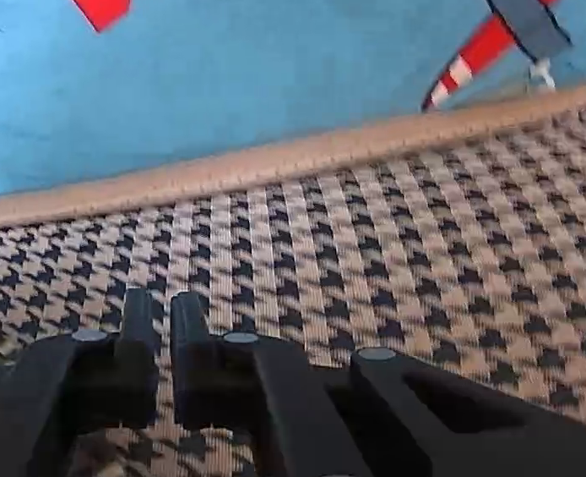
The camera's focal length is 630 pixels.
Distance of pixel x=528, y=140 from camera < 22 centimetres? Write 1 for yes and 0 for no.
0
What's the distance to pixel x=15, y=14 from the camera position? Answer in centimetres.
40.0 centimetres
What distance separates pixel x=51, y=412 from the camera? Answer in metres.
0.073 metres
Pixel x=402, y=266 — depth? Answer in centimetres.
35.1 centimetres
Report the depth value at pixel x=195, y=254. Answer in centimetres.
38.2 centimetres
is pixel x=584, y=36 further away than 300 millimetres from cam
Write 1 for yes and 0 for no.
1
